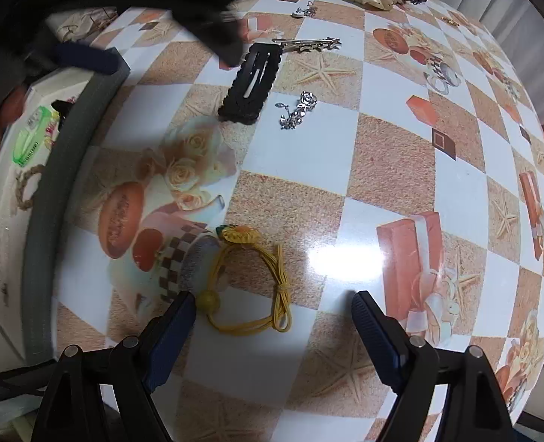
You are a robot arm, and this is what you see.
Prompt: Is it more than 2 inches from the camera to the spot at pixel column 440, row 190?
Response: Yes.

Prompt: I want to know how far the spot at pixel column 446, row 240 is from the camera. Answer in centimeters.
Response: 12 centimeters.

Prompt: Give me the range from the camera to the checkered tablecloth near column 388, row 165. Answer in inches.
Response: 5 inches.

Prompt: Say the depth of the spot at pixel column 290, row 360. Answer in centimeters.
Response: 11 centimeters.

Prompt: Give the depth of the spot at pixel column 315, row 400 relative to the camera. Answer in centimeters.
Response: 10 centimeters.

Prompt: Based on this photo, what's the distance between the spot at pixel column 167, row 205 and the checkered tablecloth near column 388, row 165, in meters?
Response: 0.14 meters.

